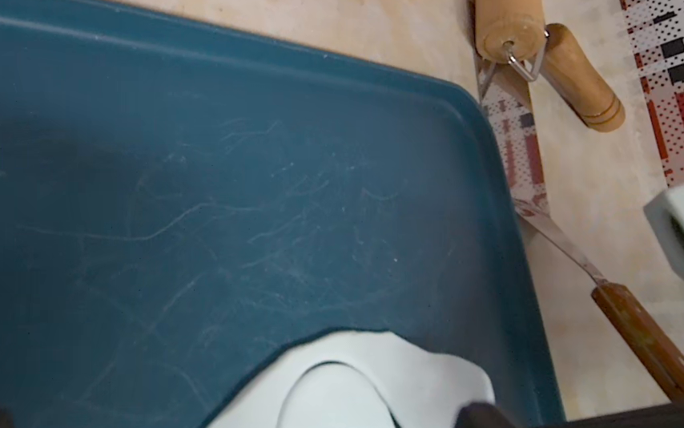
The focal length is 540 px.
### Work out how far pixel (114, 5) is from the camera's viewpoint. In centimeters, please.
16.2 centimeters.

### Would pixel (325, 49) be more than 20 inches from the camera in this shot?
No.

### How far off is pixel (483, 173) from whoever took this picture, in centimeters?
33.7 centimeters.

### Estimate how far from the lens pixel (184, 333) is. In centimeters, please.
17.0 centimeters.

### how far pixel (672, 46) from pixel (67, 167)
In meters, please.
0.737 meters.

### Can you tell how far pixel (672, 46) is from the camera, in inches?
27.6 inches.

